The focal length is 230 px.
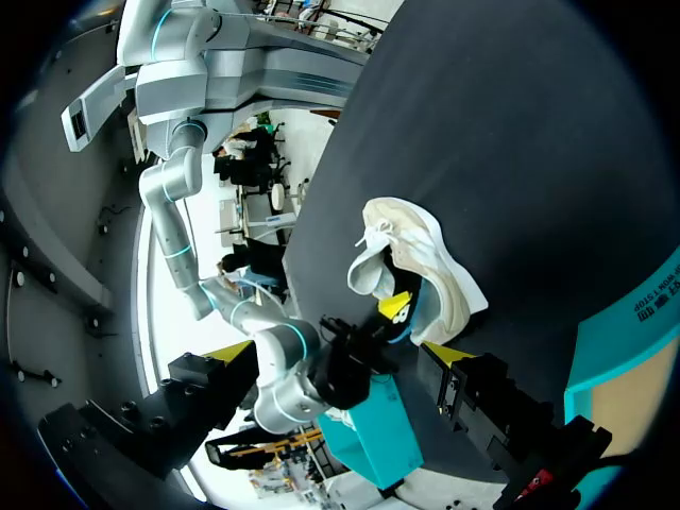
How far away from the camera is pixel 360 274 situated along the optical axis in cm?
30.1

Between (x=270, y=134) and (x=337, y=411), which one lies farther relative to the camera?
(x=270, y=134)

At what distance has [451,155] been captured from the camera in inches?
11.36

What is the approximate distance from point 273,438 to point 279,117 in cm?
500.1

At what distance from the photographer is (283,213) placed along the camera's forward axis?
350.0cm

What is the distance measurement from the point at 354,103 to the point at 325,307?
0.655 m

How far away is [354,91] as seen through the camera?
45.7 cm

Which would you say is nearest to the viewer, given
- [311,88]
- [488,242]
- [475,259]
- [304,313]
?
[488,242]

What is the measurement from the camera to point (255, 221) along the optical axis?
352.7 centimetres

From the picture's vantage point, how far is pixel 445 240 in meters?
0.330

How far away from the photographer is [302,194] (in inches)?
109.87

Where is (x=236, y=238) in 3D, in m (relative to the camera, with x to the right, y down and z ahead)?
(-1.680, -0.365, 3.441)

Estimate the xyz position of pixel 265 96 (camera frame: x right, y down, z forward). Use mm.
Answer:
(-278, -628, 655)

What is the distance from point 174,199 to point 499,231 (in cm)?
70.1

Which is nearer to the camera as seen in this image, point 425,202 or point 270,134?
point 425,202

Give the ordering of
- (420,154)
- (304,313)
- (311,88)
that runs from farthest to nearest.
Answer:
(304,313)
(311,88)
(420,154)

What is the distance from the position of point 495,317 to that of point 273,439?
2.487 metres

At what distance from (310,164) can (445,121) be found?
254.9cm

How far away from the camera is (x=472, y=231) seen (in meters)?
0.284

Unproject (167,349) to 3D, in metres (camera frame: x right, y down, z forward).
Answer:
(-2.415, 1.251, 2.316)

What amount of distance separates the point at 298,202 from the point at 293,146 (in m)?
0.919

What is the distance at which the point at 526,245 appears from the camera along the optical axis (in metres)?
0.210

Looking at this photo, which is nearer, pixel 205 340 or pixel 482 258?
pixel 482 258
